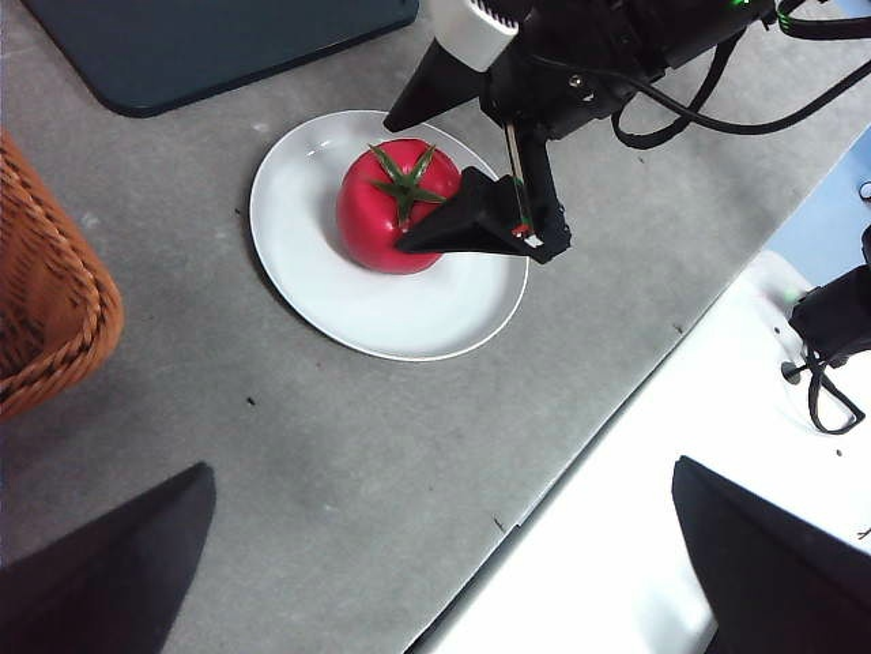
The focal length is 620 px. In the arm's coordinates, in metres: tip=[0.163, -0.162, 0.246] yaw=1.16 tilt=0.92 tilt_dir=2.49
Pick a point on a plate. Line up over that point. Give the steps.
Plate: at (433, 314)
Where the gripper would land: (311, 603)
Gap right in the image ≈ 0.058 m
Gap up in the image ≈ 0.174 m
Image right, in the arm's axes = (cos(yaw), sin(yaw)) = (cos(1.16), sin(1.16)) = (0.399, 0.917)
Image up, in the arm's axes = (-sin(yaw), cos(yaw)) = (-0.917, 0.399)
Move = gap right × image right + gap up × image up = 0.058 × (0.399, 0.917) + 0.174 × (-0.917, 0.399) = (-0.136, 0.123) m
New position = tip + move = (0.163, -0.162) + (-0.136, 0.123) = (0.027, -0.039) m
Distance to move = √((-0.136)² + 0.123²) = 0.183 m
Lined up already (within 0.02 m)? 0.183 ≥ 0.02, so no
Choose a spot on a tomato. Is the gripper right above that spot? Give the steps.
Tomato: at (398, 183)
Where the gripper would land: (311, 603)
Gap right in the image ≈ 0.017 m
Gap up in the image ≈ 0.216 m
Image right, in the arm's axes = (cos(yaw), sin(yaw)) = (cos(1.16), sin(1.16)) = (0.399, 0.917)
Image up, in the arm's axes = (-sin(yaw), cos(yaw)) = (-0.917, 0.399)
Move = gap right × image right + gap up × image up = 0.017 × (0.399, 0.917) + 0.216 × (-0.917, 0.399) = (-0.191, 0.102) m
New position = tip + move = (0.163, -0.162) + (-0.191, 0.102) = (-0.028, -0.060) m
Distance to move = √((-0.191)² + 0.102²) = 0.217 m
Lined up (within 0.02 m)? 0.217 ≥ 0.02, so no
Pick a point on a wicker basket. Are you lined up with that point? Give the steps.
Wicker basket: at (61, 314)
Where the gripper would land: (311, 603)
Gap right in the image ≈ -0.132 m
Gap up in the image ≈ 0.112 m
Image right, in the arm's axes = (cos(yaw), sin(yaw)) = (cos(1.16), sin(1.16)) = (0.399, 0.917)
Image up, in the arm's axes = (-sin(yaw), cos(yaw)) = (-0.917, 0.399)
Move = gap right × image right + gap up × image up = -0.132 × (0.399, 0.917) + 0.112 × (-0.917, 0.399) = (-0.155, -0.076) m
New position = tip + move = (0.163, -0.162) + (-0.155, -0.076) = (0.008, -0.238) m
Distance to move = √((-0.155)² + (-0.076)²) = 0.173 m
Lined up (within 0.02 m)? 0.173 ≥ 0.02, so no
